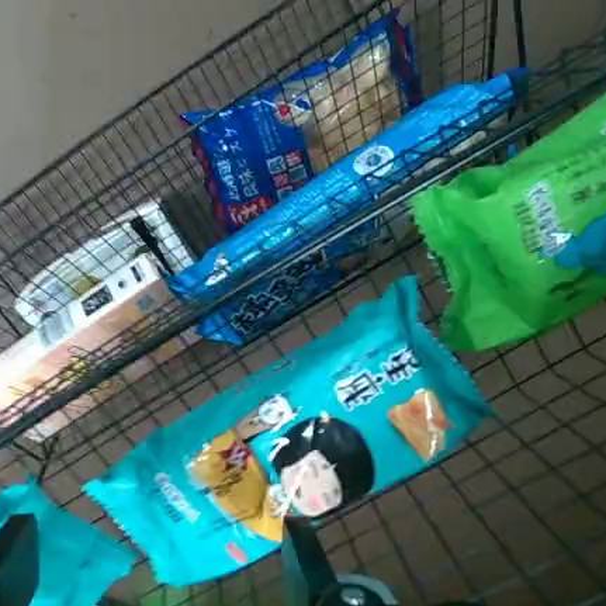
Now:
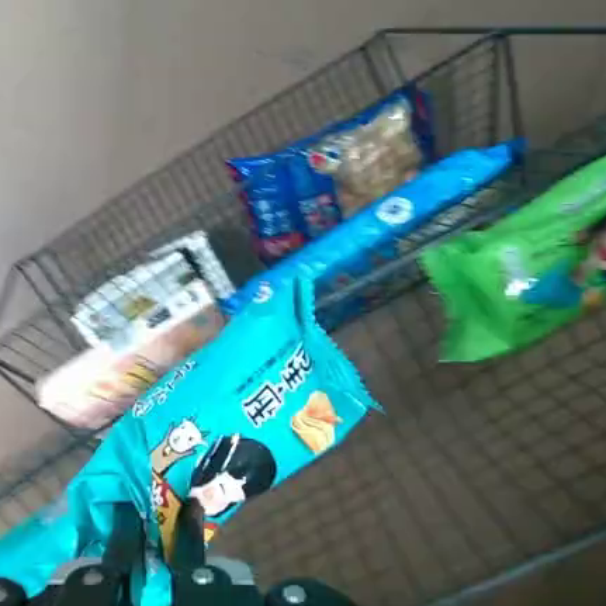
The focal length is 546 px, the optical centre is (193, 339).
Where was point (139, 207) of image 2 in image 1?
[84, 173]
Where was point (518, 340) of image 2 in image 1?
[546, 321]
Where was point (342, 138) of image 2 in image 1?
[312, 83]
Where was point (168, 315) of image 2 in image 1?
[107, 297]
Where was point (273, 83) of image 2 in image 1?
[230, 22]
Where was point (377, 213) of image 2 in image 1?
[353, 166]
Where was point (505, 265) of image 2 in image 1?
[531, 212]
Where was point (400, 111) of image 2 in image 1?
[377, 48]
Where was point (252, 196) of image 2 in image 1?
[212, 155]
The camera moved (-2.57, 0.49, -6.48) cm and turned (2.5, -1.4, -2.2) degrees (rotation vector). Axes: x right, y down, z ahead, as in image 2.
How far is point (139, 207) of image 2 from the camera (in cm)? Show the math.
Match in image 1: (84, 173)
Lens distortion: small
Corrected for the turn = (84, 173) rotated by (-2.5, 1.4, 2.2) degrees = (105, 196)
Parallax in x = 105 - 139 = -34 px
Pixels from centre = 105 - 193 = -88 px
Depth = (focal length * move right - pixels from centre * move ahead) / parallax = (546 * (-2.57) - (-88) * (-6.48)) / (-34) = (-1403.22 - 570.24) / (-34) = -1973.46 / (-34) = 58.0 cm
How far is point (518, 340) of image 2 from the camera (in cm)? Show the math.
Match in image 1: (546, 321)
Lens distortion: small
Corrected for the turn = (546, 321) rotated by (-2.5, 1.4, 2.2) degrees = (565, 359)
Parallax in x = 565 - 518 = 47 px
Pixels from centre = 565 - 193 = 372 px
Depth = (focal length * move right - pixels from centre * move ahead) / parallax = (546 * (-2.57) - 372 * (-6.48)) / 47 = (-1403.22 - (-2410.56)) / 47 = 1007.34 / 47 = 21.4 cm
